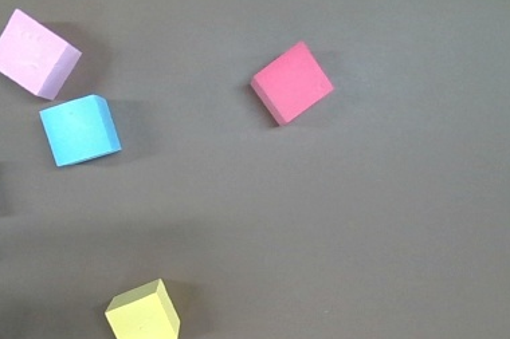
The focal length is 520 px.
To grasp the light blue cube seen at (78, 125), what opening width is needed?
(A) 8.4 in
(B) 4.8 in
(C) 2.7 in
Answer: (C) 2.7 in
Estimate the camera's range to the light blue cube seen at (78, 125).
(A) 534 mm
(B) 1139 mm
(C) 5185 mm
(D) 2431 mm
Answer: (A) 534 mm
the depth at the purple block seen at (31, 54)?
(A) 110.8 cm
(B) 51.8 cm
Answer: (B) 51.8 cm
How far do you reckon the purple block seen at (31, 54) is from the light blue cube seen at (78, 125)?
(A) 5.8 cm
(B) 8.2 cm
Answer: (B) 8.2 cm
